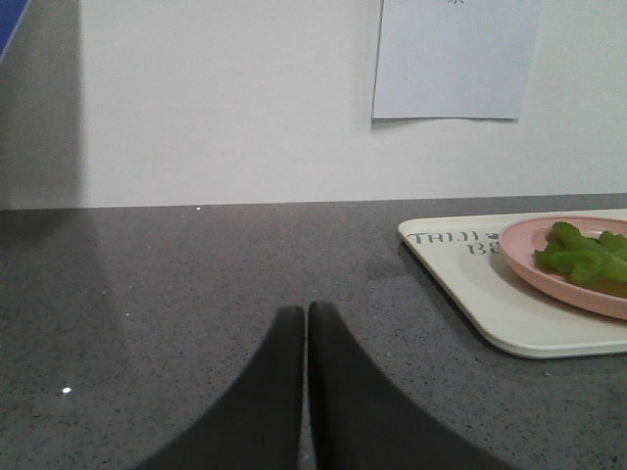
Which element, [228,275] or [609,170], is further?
[609,170]

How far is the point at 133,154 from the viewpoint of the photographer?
658mm

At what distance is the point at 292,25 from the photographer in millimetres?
617

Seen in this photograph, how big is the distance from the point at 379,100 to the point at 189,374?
1.482 ft

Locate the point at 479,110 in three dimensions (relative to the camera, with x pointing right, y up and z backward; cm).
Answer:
(24.1, 13.9, -66.1)

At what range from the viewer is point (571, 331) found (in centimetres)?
35.6

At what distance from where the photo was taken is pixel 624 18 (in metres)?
0.64

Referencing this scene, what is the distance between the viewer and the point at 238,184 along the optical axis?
68.1 centimetres

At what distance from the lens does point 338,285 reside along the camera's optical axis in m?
0.43

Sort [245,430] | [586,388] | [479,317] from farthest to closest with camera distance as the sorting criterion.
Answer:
[479,317] → [586,388] → [245,430]

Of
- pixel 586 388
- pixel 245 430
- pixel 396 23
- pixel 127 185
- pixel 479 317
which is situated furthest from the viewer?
pixel 127 185

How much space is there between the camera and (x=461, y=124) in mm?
671

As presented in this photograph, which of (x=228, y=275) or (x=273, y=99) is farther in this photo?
(x=273, y=99)

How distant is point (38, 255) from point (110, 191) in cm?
18.2

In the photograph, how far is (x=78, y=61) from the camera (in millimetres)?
615

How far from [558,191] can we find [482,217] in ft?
0.70

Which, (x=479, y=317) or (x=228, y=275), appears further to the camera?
(x=228, y=275)

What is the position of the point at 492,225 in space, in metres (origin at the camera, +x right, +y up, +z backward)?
(0.224, -0.015, -0.571)

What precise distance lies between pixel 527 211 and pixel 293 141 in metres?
0.32

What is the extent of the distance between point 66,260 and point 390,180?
16.74 inches

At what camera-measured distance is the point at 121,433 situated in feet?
0.88

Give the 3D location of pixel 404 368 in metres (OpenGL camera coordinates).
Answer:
(0.067, -0.102, -0.318)

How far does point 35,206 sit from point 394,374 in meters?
0.56
